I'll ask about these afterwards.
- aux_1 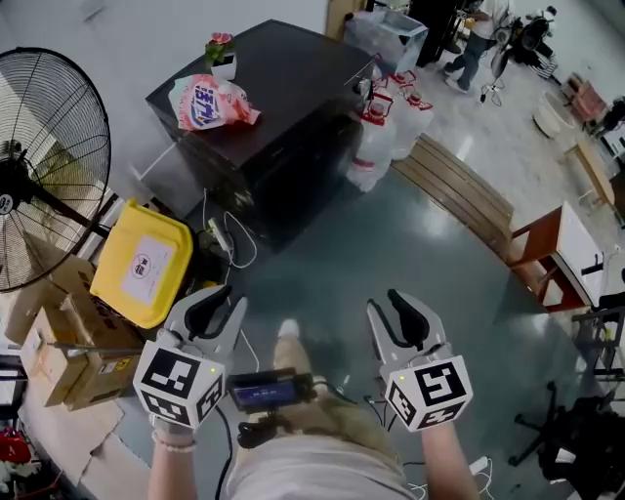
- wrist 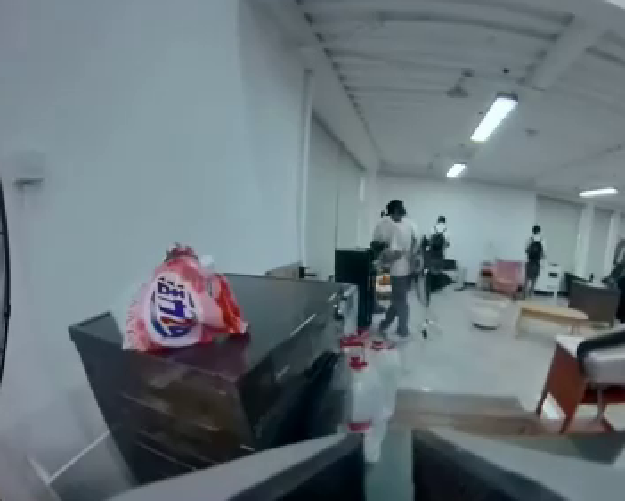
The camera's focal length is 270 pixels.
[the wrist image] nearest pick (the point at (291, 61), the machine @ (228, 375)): The machine @ (228, 375).
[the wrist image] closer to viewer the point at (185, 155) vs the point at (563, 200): The point at (185, 155).
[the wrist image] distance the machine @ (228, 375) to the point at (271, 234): 5 ft.
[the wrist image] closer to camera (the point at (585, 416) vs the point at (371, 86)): The point at (585, 416).
